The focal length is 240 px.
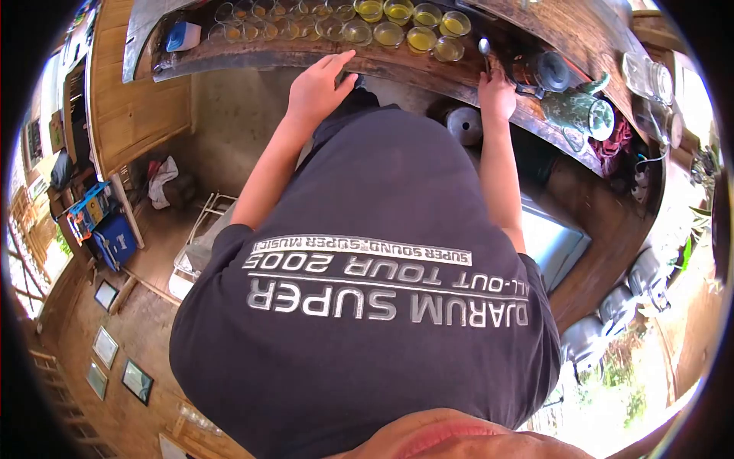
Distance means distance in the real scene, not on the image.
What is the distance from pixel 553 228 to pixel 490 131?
0.592 m

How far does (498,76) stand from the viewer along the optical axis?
15.26 inches

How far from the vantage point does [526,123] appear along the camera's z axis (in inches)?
20.08

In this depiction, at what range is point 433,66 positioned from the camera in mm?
464

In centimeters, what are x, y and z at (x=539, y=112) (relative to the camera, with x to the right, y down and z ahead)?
(46.8, -31.9, 47.6)

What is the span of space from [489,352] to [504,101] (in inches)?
19.10

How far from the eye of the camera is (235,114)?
4.542ft

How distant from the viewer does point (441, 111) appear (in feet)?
5.919

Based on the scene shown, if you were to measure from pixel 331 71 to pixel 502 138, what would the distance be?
14.21 inches

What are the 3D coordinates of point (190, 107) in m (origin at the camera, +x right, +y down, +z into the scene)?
(-1.417, -0.935, 1.267)

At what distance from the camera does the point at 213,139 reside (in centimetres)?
153.5

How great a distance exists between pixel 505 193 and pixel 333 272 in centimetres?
37.9

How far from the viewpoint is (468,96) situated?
491mm

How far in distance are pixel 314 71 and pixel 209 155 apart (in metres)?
1.886

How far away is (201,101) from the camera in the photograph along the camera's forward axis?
50.12 inches

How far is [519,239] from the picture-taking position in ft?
1.270

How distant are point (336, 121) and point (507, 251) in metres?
0.446

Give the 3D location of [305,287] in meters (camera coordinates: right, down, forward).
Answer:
(-0.050, 0.046, 0.173)
